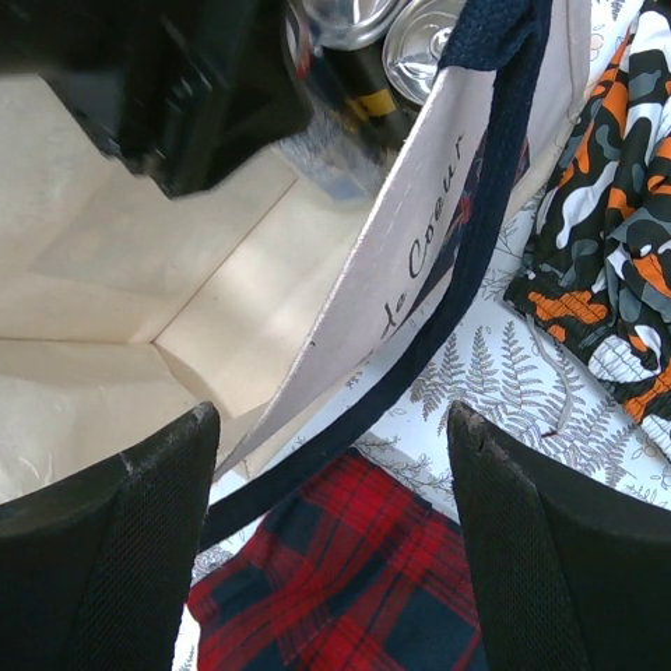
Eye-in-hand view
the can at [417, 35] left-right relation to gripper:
right
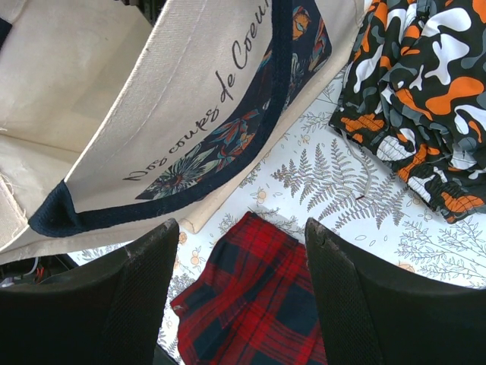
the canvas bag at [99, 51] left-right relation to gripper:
left
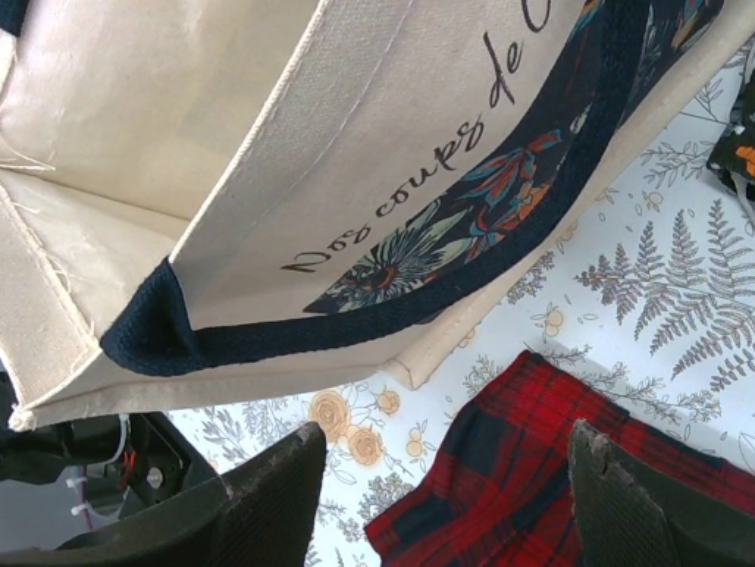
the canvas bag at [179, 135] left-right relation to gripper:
left
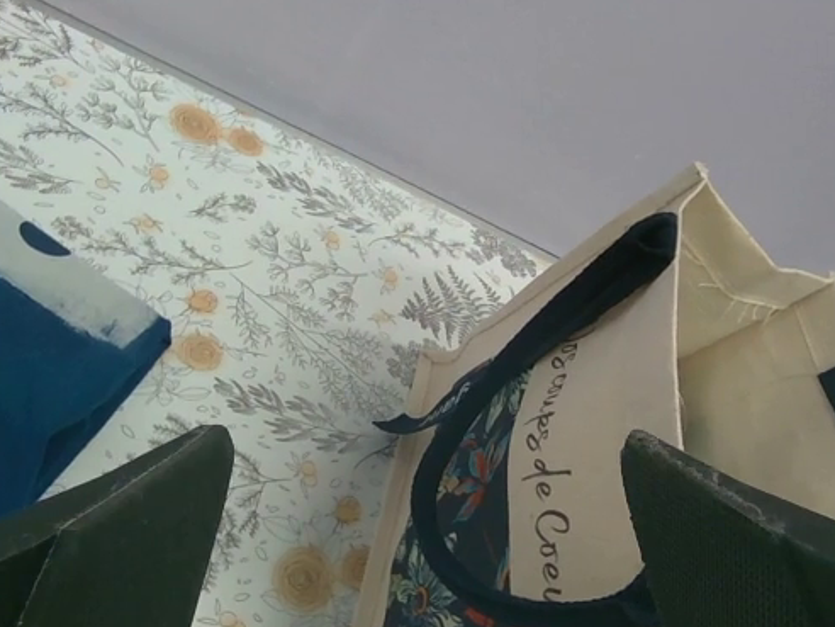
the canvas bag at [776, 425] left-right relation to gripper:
right
